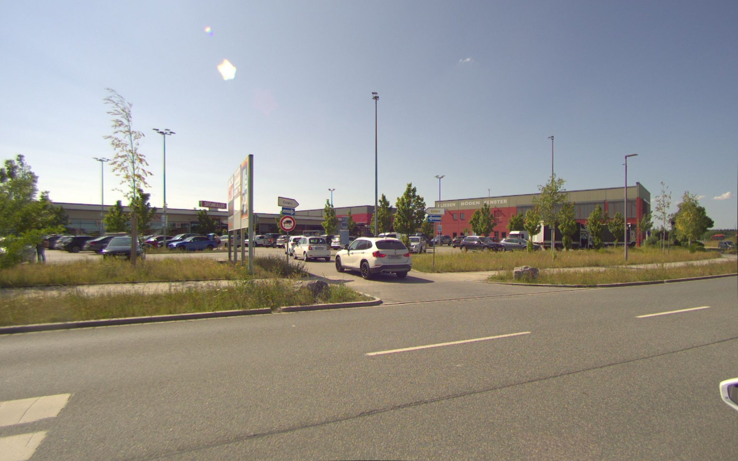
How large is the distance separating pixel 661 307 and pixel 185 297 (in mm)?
10897

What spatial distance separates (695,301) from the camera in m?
9.22

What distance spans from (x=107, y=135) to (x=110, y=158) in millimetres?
878

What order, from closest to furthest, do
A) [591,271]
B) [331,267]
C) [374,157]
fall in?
[591,271] < [331,267] < [374,157]

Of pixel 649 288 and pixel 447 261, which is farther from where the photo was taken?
pixel 447 261

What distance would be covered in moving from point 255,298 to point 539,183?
71.6 feet

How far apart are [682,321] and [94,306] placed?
1129 centimetres

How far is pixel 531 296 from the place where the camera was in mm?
10137

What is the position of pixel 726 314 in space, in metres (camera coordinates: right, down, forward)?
(7.08, 1.56, 7.56)

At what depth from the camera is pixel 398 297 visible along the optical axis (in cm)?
987

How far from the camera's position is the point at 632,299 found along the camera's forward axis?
9783 mm

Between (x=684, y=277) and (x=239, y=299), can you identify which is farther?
(x=684, y=277)

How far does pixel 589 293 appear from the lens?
10858 millimetres

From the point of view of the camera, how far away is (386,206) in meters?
42.7

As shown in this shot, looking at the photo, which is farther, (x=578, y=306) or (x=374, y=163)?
(x=374, y=163)

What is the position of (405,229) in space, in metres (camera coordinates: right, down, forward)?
(2.28, -0.21, 25.85)

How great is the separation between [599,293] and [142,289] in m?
12.5

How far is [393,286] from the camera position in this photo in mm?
11949

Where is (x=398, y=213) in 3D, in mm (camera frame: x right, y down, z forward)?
(1836, -1361, 26254)

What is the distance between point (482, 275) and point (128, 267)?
12.7m

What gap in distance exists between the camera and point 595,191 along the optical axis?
79038 mm

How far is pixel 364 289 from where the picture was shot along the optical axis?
11.0 m

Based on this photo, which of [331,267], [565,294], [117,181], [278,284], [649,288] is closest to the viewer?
[278,284]
